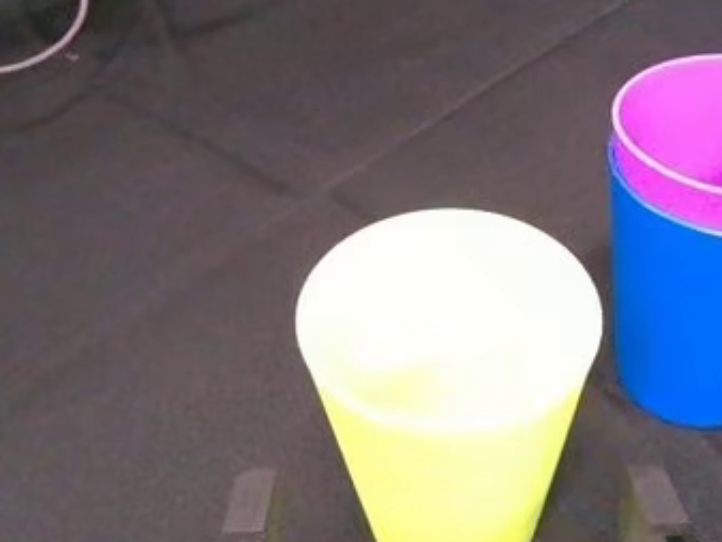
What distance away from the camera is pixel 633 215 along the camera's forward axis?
8.05 inches

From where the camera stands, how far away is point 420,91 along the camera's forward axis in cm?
39.4

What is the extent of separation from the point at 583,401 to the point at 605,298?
0.046 m

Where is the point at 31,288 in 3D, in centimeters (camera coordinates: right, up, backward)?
(-12.2, -0.6, -31.7)

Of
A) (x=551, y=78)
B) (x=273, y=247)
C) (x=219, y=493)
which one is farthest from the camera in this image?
(x=551, y=78)

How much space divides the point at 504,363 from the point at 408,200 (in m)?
0.141

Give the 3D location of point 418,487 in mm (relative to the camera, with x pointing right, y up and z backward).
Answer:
(12, -44, -173)

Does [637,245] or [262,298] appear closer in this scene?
[637,245]

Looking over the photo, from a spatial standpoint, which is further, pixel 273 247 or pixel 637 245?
pixel 273 247

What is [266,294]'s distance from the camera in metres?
0.304

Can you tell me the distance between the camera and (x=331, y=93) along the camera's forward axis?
1.315ft

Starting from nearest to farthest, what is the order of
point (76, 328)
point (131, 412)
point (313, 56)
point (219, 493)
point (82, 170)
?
point (219, 493) < point (131, 412) < point (76, 328) < point (82, 170) < point (313, 56)

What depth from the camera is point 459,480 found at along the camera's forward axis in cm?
16.9

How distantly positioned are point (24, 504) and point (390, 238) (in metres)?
0.138

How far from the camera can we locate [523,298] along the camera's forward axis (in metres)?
0.198

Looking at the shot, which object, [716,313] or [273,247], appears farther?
[273,247]

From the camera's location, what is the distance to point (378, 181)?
0.347 m

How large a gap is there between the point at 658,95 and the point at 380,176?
5.77 inches

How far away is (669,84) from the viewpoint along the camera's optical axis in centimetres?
22.1

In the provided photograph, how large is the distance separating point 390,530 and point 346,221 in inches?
5.92

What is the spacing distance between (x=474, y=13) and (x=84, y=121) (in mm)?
209

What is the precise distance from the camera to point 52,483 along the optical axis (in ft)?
0.835

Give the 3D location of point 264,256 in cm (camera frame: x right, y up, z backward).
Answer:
(-3.6, 0.6, -31.9)
